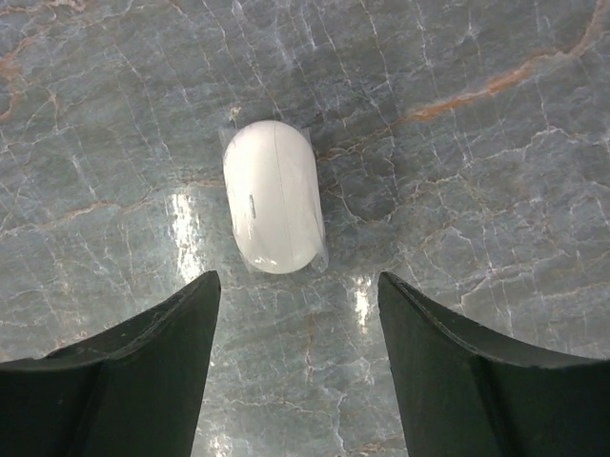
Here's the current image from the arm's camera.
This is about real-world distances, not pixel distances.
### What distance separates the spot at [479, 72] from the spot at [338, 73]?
6 cm

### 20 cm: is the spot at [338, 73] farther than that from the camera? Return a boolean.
False

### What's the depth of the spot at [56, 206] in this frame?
18 cm

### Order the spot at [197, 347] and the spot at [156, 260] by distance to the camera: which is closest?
The spot at [197, 347]

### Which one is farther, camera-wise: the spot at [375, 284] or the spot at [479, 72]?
The spot at [375, 284]

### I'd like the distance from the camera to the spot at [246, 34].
16 cm

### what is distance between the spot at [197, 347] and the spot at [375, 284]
10 cm

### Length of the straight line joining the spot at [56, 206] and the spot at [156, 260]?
6 cm

